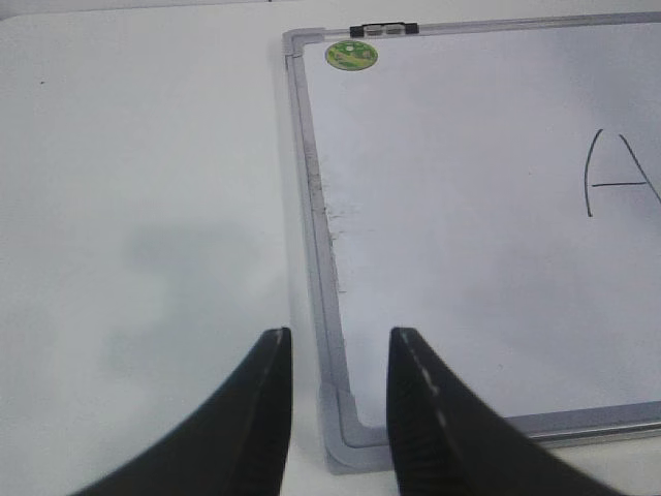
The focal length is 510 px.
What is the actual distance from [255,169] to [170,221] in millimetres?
84

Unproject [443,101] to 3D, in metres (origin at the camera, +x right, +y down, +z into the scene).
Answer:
(0.109, -0.124, 0.491)

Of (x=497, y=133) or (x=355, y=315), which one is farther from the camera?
(x=497, y=133)

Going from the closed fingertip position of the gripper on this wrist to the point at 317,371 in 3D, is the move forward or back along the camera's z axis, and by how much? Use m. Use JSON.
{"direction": "forward", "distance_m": 0.207}

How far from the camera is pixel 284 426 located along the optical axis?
107 mm

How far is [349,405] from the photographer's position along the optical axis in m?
0.310

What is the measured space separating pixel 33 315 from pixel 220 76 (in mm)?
286

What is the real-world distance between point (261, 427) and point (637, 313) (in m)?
0.351

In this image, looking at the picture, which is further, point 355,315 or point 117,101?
point 117,101

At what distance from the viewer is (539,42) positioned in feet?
1.814

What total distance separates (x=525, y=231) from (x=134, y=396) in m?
0.300

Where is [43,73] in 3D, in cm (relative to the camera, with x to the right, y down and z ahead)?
(-29.1, -15.9, 52.0)

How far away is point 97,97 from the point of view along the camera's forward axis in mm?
497

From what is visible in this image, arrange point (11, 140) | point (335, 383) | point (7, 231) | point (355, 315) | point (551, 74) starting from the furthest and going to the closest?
point (551, 74)
point (11, 140)
point (7, 231)
point (355, 315)
point (335, 383)

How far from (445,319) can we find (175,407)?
0.600 feet

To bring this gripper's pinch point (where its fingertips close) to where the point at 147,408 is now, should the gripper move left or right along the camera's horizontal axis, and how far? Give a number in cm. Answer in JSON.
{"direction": "left", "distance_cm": 11.5}

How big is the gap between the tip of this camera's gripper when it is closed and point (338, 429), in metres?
0.200

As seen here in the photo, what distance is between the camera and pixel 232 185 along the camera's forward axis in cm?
42.5

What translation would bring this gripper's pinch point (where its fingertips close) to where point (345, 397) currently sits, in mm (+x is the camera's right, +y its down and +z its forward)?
(6, 67, 194)

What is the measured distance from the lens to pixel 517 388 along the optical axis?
1.045 feet

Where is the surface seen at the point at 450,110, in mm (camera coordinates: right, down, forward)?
(114, -114, 484)

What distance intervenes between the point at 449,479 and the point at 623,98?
1.729 feet

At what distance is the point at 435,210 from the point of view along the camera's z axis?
40.7 centimetres

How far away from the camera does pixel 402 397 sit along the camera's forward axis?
10.1cm

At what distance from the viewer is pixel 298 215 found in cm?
40.5

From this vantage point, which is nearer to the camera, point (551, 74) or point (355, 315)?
point (355, 315)

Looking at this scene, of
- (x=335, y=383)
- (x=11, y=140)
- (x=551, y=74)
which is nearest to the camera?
(x=335, y=383)
